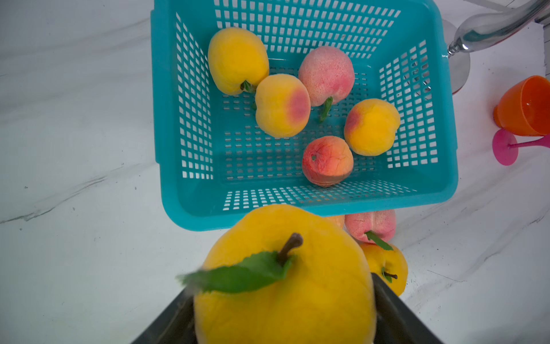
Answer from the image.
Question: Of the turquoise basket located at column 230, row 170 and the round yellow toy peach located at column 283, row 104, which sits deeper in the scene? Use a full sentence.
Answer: Comparing how far the turquoise basket located at column 230, row 170 and the round yellow toy peach located at column 283, row 104 are from the camera, the farther is the turquoise basket.

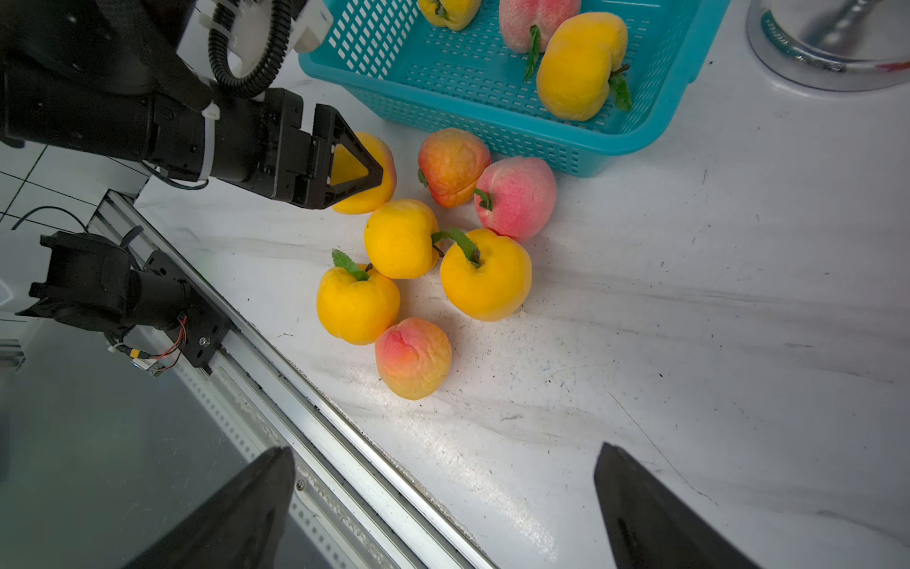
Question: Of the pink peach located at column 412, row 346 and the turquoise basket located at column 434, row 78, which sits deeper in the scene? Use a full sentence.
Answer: Comparing how far the pink peach located at column 412, row 346 and the turquoise basket located at column 434, row 78 are from the camera, the farther is the turquoise basket.

